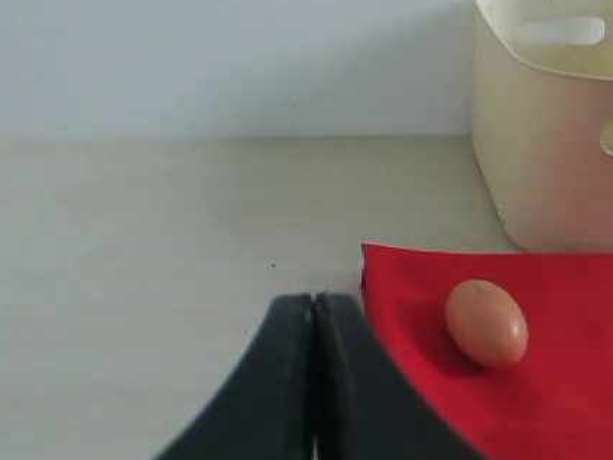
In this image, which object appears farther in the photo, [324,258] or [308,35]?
[308,35]

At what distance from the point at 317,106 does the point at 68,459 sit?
1.324 ft

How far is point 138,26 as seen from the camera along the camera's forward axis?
64.3cm

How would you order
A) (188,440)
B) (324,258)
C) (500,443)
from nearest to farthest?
(188,440)
(500,443)
(324,258)

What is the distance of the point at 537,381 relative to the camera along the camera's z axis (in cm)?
40.2

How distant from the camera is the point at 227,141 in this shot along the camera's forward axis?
2.279ft

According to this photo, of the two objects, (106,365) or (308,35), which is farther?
(308,35)

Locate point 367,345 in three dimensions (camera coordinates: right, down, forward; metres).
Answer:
(0.008, 0.015, 0.097)

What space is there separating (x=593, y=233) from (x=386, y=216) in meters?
0.152

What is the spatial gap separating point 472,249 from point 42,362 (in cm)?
29.7

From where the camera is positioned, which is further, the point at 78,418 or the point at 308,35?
the point at 308,35

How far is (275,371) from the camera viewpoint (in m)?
0.092

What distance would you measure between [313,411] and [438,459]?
0.101 feet

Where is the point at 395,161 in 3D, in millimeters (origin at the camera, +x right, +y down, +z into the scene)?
(82, -63, 650)

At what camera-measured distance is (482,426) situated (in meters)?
0.374

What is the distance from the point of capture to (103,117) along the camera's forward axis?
0.687 metres

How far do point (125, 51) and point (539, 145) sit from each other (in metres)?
0.387

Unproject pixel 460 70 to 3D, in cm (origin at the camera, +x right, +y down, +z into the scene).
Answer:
(14.4, -14.9, 65.6)

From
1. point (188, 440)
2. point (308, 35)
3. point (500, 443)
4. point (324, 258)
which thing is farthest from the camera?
point (308, 35)

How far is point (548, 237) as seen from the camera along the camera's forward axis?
19.91 inches

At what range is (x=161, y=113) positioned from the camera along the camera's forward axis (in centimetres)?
68.4

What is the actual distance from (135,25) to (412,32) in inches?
10.08

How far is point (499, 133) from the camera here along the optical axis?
552 mm
